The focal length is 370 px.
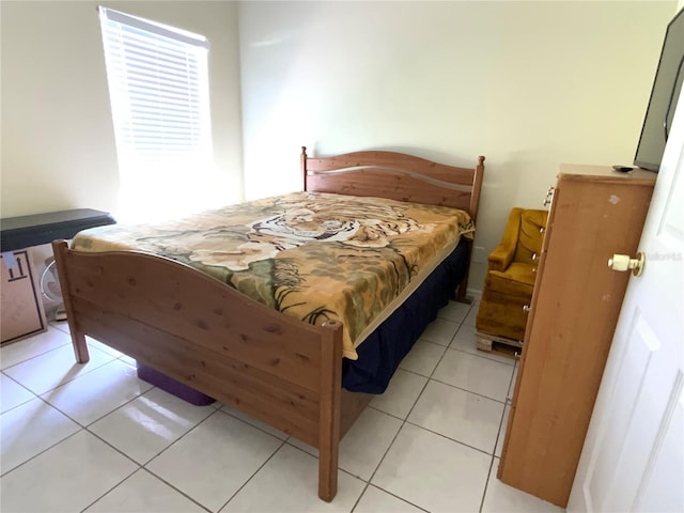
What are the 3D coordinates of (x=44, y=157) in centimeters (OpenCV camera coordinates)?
(-209, -69, 260)

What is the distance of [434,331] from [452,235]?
0.69m

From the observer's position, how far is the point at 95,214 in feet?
8.77

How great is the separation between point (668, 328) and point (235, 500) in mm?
1446

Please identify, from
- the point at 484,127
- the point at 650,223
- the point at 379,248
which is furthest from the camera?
the point at 484,127

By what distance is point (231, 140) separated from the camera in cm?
405

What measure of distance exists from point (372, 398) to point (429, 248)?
0.85 metres

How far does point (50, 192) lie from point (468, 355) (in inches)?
123

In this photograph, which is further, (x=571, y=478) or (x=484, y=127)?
(x=484, y=127)

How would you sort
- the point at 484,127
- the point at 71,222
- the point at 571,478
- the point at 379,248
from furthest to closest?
1. the point at 484,127
2. the point at 71,222
3. the point at 379,248
4. the point at 571,478

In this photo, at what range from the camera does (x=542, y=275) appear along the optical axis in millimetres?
1218

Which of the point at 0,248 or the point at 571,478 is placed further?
the point at 0,248

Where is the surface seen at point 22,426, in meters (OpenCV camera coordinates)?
(-1.44, 0.77, 1.68)

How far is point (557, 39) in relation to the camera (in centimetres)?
255

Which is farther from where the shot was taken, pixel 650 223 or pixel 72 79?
pixel 72 79

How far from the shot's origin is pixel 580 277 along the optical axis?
116 cm

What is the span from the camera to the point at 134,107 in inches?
122

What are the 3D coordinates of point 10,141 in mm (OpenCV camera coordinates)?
(-2174, -753, 2432)

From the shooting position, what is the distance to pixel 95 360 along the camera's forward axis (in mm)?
2191

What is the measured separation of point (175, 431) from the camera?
66.4 inches

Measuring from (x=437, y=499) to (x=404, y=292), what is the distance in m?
0.86

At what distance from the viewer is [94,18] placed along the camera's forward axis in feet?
8.86

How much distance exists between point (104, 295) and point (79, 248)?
32 centimetres
